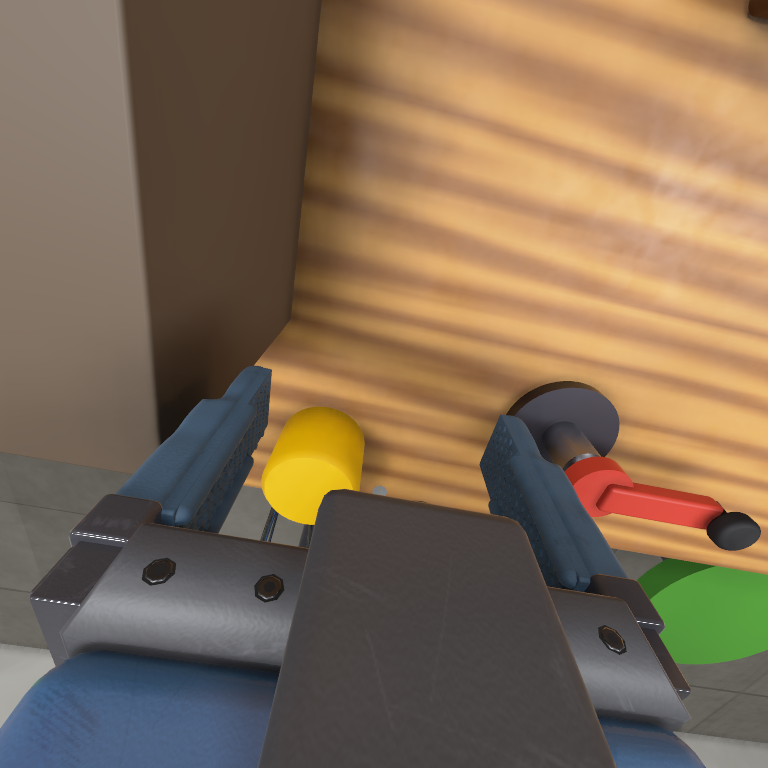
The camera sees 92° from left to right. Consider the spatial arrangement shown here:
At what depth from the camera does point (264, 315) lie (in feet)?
0.691

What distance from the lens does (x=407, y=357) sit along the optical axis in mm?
299

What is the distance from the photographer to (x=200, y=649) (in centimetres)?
5.2

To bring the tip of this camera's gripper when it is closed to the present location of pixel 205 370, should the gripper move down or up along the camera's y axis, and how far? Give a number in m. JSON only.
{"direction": "up", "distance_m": 0.020}

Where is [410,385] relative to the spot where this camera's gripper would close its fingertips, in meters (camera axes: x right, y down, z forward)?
(0.023, -0.014, 0.153)

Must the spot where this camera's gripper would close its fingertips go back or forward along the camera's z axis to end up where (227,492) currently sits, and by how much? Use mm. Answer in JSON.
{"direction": "back", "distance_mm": 40}

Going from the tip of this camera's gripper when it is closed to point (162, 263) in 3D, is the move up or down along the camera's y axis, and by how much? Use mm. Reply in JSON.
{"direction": "up", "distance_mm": 48}

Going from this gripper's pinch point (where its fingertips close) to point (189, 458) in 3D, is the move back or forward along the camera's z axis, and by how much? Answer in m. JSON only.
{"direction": "back", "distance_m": 0.063}

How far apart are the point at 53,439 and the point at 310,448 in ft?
0.532

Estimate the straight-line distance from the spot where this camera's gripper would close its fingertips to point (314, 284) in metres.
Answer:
0.155

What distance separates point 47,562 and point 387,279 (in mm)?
2181

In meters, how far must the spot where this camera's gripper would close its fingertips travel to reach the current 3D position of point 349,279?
0.148

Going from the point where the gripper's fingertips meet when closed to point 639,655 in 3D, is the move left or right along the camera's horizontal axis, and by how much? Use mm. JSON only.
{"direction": "right", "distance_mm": 45}

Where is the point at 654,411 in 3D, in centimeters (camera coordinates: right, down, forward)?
(23.3, 2.4, 31.8)

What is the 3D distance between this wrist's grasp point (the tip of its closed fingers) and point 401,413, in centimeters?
16.7

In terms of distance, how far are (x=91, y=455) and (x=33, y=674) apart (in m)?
2.798

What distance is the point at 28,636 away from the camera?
6.224 ft

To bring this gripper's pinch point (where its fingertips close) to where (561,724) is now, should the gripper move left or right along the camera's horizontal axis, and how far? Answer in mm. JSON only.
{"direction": "right", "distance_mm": 17}

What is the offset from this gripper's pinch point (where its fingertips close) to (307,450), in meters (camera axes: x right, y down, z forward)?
(-0.055, 0.033, 0.111)

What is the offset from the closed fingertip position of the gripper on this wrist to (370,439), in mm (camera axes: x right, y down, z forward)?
(-12, 36, 180)
